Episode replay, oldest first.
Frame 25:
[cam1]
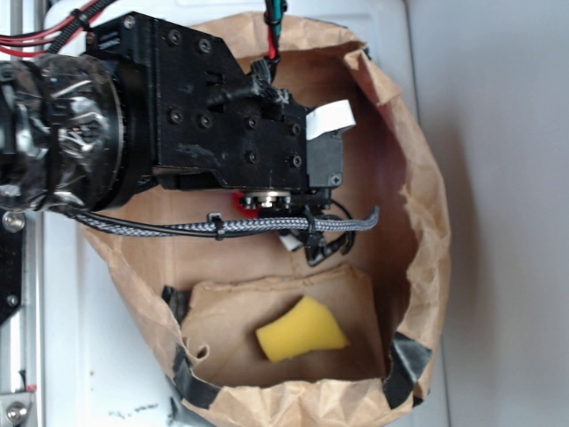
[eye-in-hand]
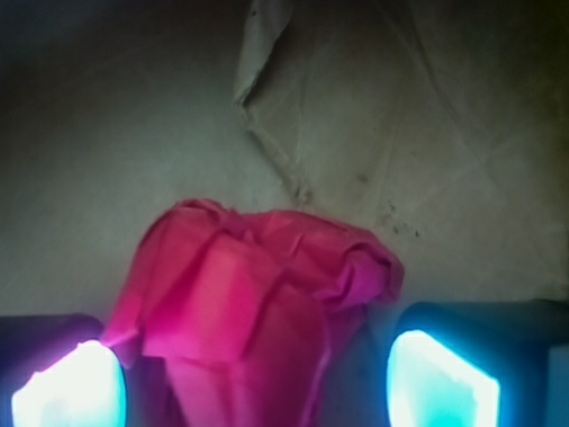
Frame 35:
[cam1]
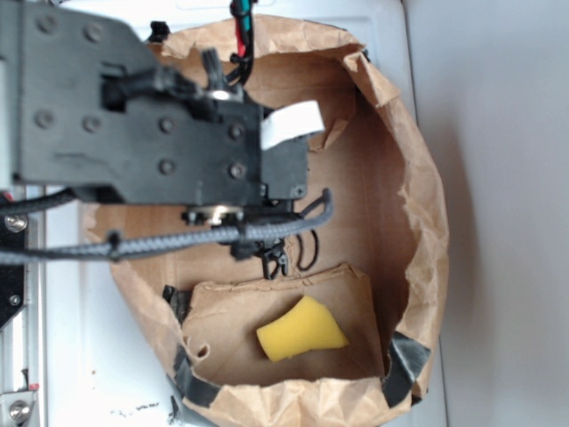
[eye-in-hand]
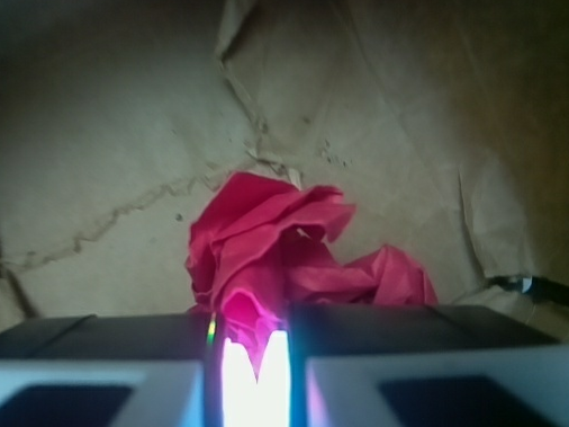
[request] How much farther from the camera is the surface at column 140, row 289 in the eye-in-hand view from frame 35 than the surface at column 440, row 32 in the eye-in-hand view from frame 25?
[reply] 0.028 meters.
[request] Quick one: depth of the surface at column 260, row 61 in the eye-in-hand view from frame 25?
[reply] 0.089 meters.
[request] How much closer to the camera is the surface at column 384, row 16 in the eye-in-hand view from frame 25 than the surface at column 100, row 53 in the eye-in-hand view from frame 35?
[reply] 0.026 meters.
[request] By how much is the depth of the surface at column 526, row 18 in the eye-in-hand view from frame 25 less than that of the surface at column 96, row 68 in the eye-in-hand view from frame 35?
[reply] 0.037 meters.
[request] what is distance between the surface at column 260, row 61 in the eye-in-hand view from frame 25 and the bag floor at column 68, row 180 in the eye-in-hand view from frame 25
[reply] 0.059 meters.
